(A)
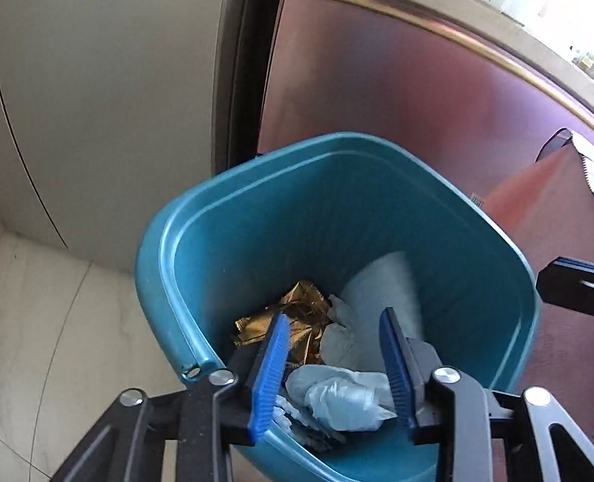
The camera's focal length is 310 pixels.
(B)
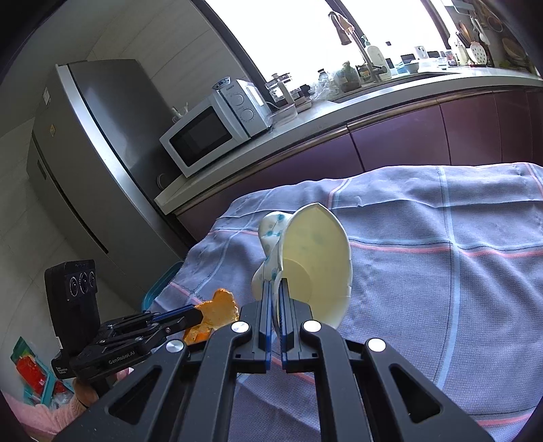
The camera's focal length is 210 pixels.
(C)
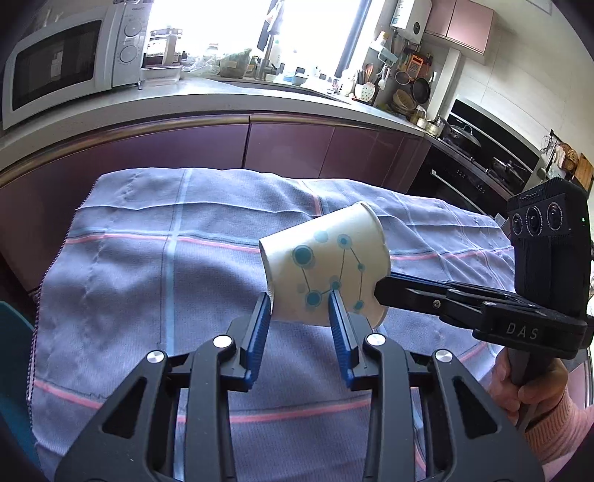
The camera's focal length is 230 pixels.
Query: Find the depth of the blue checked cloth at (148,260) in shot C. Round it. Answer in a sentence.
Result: The depth of the blue checked cloth at (148,260) in shot C is 16 centimeters.
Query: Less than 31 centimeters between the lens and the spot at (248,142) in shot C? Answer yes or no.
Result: No.
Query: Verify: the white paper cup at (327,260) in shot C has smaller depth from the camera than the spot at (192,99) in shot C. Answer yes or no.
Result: Yes.
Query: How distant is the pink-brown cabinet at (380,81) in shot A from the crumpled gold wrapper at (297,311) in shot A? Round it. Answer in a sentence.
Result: The pink-brown cabinet at (380,81) in shot A lies at a distance from the crumpled gold wrapper at (297,311) in shot A of about 34 centimeters.
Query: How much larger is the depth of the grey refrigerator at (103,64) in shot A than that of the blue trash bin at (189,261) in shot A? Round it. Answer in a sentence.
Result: From the viewpoint, the grey refrigerator at (103,64) in shot A is farther than the blue trash bin at (189,261) in shot A by approximately 16 centimeters.
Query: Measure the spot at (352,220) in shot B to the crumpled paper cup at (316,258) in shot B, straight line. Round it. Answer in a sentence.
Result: The vector from the spot at (352,220) in shot B to the crumpled paper cup at (316,258) in shot B has a length of 13 centimeters.
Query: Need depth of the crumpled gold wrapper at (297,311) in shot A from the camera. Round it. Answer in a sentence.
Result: The estimated depth of the crumpled gold wrapper at (297,311) in shot A from the camera is 30 centimeters.
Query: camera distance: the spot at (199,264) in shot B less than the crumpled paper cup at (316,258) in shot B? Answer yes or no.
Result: No.
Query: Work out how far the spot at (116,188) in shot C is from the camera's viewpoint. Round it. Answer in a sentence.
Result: Relative to the camera, the spot at (116,188) in shot C sits at a depth of 21 centimeters.
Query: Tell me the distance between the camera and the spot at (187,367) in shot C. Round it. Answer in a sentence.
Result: The camera is separated from the spot at (187,367) in shot C by 6 centimeters.
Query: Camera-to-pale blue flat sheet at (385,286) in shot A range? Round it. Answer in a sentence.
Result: The picture puts the pale blue flat sheet at (385,286) in shot A at a depth of 26 centimeters.
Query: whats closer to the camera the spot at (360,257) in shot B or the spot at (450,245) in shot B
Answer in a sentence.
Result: From the camera's viewpoint, the closer of the spot at (360,257) in shot B and the spot at (450,245) in shot B is the spot at (450,245) in shot B.
